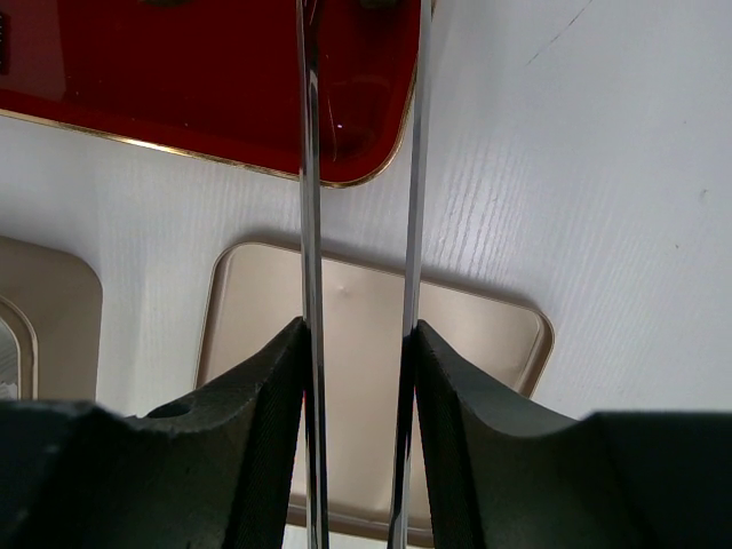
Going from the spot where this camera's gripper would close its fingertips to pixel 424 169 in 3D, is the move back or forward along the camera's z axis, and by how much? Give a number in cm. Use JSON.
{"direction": "forward", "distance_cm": 7.0}

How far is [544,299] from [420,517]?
17.5cm

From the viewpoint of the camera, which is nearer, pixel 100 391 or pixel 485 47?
pixel 485 47

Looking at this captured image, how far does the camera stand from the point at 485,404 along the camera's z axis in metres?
0.081

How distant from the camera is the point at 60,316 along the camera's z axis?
208 mm

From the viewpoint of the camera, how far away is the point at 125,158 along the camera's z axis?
21.7 cm

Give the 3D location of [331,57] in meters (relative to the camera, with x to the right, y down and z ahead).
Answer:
(-0.017, -0.097, 0.200)

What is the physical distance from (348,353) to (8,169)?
19.6cm

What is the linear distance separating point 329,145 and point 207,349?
133 millimetres

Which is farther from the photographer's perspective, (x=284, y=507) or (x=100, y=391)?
(x=100, y=391)

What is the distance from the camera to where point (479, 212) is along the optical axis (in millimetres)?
227

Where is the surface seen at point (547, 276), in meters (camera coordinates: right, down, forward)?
(0.096, 0.001, 0.240)

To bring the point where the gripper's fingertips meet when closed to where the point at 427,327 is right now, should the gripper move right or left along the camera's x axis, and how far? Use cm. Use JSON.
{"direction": "right", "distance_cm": 2.1}

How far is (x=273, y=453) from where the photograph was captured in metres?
0.090

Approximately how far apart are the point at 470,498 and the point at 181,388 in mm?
240

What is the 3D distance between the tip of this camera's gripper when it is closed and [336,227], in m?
0.092

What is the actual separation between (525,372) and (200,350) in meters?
0.186

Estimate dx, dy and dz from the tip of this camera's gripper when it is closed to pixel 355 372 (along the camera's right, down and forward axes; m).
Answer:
(-0.005, 0.039, 0.112)

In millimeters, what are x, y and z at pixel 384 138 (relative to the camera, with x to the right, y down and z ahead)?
(8, -61, 204)

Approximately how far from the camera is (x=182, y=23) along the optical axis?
19.5 centimetres

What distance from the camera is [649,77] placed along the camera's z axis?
20.4 cm

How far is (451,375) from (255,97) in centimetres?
16.6

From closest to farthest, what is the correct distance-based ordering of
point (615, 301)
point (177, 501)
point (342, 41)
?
point (177, 501), point (342, 41), point (615, 301)

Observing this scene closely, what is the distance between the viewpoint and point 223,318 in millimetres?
247

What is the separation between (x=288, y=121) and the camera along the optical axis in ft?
0.689

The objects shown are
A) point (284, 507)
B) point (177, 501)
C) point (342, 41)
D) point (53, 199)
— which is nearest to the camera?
point (177, 501)

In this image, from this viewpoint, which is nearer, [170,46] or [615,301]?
[170,46]
